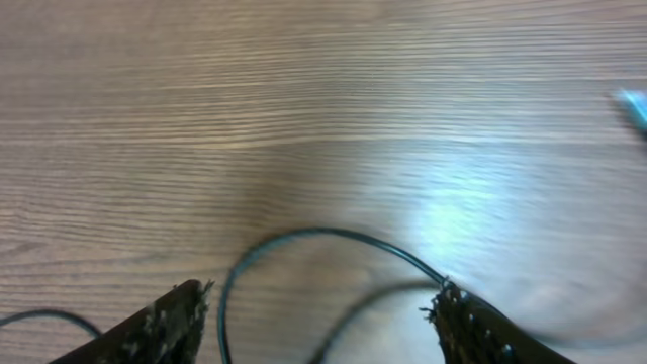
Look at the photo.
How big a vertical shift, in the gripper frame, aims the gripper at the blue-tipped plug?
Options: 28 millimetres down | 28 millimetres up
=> 28 millimetres up
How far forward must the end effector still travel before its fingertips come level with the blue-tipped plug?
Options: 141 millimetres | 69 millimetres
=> 141 millimetres
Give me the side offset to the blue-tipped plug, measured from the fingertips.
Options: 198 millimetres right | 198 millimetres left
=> 198 millimetres right
